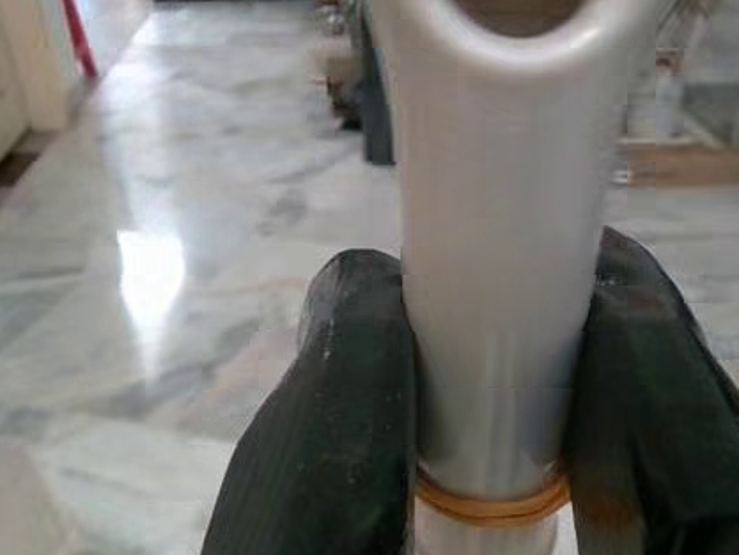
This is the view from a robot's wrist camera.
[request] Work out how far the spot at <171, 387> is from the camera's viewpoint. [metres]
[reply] 1.297 m.
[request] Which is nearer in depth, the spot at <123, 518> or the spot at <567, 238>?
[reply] The spot at <567, 238>.
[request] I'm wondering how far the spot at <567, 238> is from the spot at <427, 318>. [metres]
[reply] 0.017 m.
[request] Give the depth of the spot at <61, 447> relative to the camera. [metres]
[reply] 1.189 m.
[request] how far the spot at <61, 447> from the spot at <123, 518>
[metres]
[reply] 0.191 m.
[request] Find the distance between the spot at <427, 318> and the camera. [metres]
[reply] 0.076 m.
